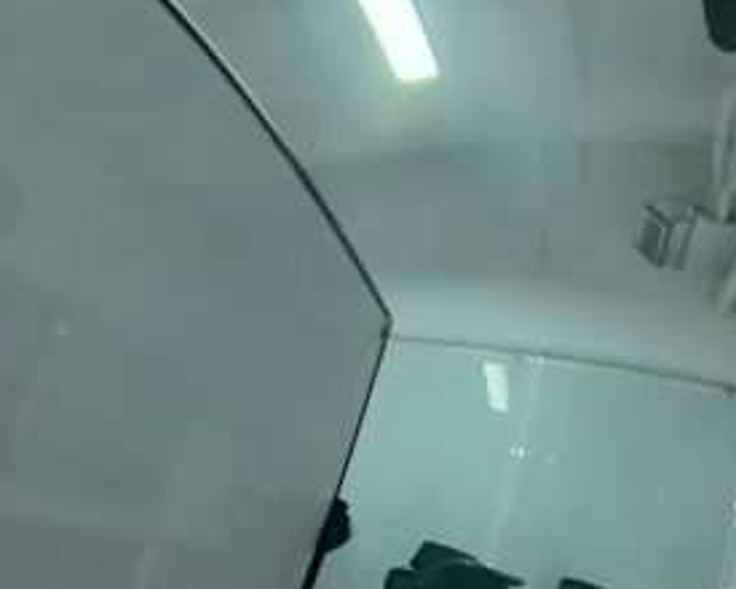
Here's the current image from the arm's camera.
Comparing the surface at (440, 311) and the glossy whiteboard at pixel (121, 290), the more distant object is the surface at (440, 311).
Looking through the camera, the surface at (472, 325) is about 9 feet away.
The depth at the surface at (194, 188) is 2 feet.
Between the surface at (555, 344) and the surface at (365, 405), the greater distance from the camera belongs to the surface at (555, 344).
The surface at (515, 207) is at a depth of 9 feet.
Looking through the camera, the surface at (549, 178) is about 9 feet away.
Measured point to point, the surface at (555, 344) and the surface at (365, 405) are 6 feet apart.
